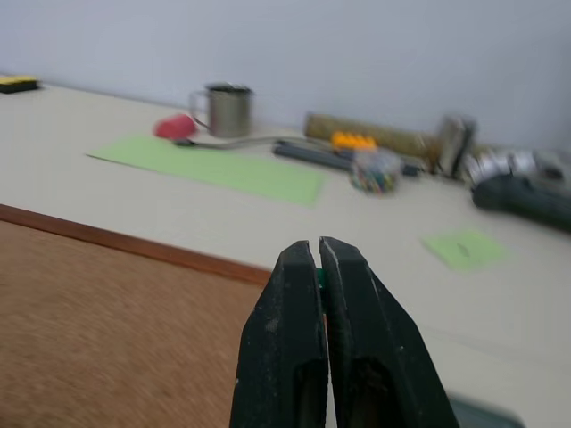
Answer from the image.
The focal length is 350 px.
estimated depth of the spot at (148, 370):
18.9 centimeters.
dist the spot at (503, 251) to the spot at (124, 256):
35.9 centimeters.
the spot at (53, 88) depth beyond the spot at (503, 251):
36.0 centimeters.
